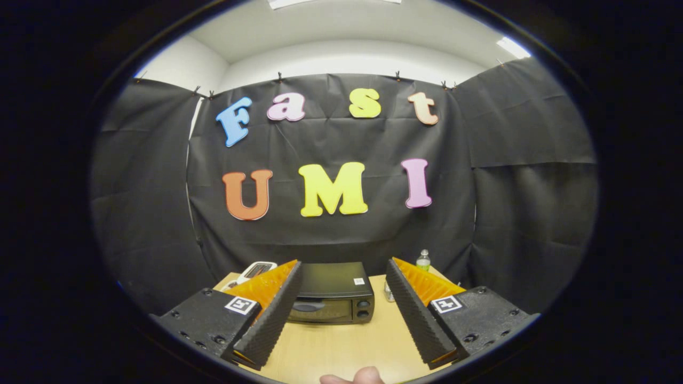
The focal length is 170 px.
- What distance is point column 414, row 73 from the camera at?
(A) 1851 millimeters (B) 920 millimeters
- (B) 920 millimeters
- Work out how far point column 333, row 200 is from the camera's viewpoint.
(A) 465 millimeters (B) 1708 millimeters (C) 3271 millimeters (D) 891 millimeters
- (D) 891 millimeters
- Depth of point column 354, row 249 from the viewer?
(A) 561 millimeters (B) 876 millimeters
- (B) 876 millimeters
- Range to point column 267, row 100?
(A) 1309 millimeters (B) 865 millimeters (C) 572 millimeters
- (B) 865 millimeters
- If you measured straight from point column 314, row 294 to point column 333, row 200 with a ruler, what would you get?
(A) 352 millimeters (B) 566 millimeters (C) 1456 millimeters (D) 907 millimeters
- (B) 566 millimeters
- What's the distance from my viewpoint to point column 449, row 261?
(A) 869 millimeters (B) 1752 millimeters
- (A) 869 millimeters
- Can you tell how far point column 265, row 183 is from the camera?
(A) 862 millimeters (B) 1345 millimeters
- (A) 862 millimeters
